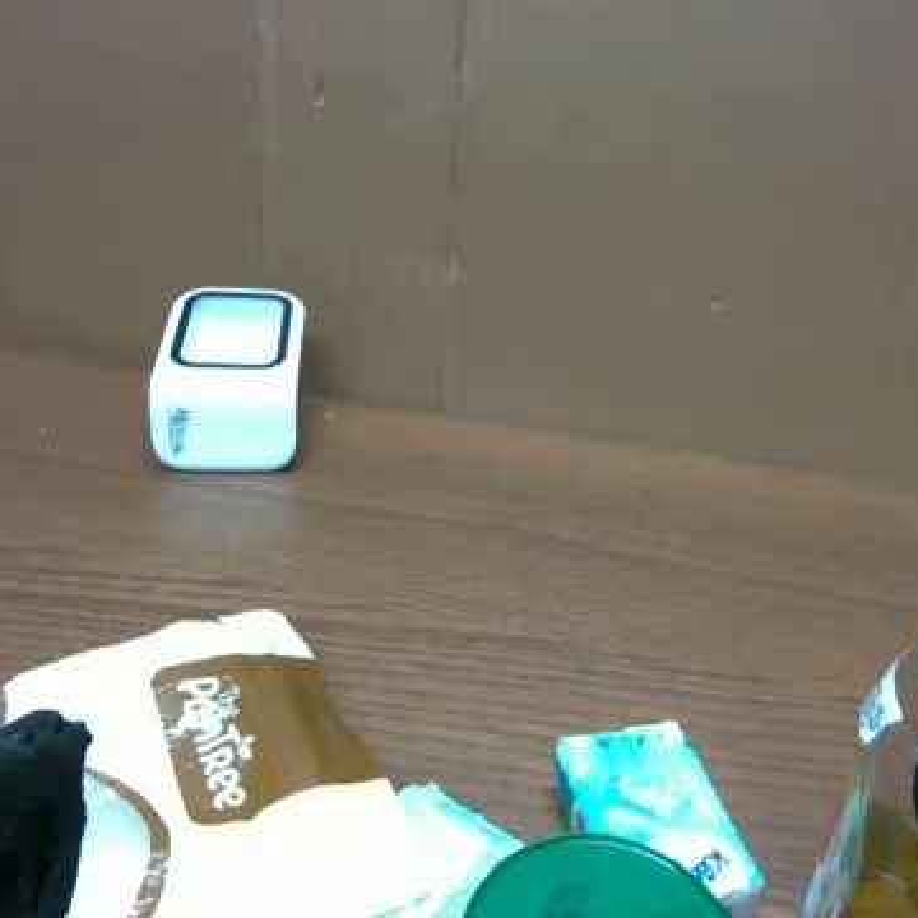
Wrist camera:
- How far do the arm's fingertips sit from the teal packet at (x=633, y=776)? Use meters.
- The gap is 0.220 m.
